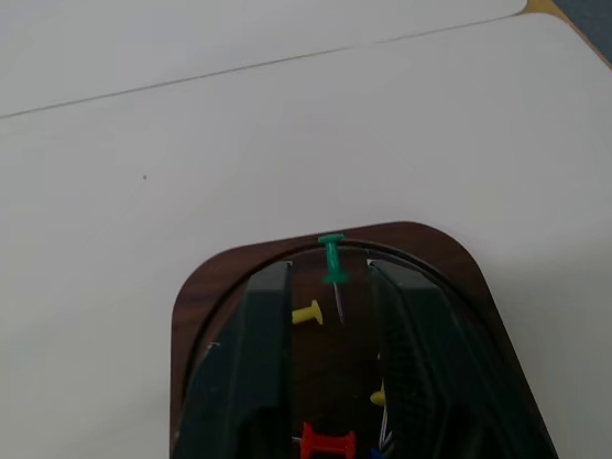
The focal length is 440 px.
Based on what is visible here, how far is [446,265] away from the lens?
0.488ft

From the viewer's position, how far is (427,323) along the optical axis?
68mm

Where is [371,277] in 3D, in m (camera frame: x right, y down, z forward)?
(0.014, 0.011, 0.094)

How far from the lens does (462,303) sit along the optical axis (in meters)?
0.143

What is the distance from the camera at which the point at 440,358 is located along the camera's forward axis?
0.205 ft

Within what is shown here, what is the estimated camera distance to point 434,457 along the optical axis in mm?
62

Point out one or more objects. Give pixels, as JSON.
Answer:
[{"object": "dark brown tray", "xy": [195, 303]}, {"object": "green pushpin", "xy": [331, 258]}]

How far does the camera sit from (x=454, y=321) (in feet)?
0.224

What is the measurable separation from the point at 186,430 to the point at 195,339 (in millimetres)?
82

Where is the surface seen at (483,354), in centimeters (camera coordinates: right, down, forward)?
(2.6, 1.9, 6.4)

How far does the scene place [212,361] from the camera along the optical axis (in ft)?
0.212

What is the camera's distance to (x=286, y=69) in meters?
0.230
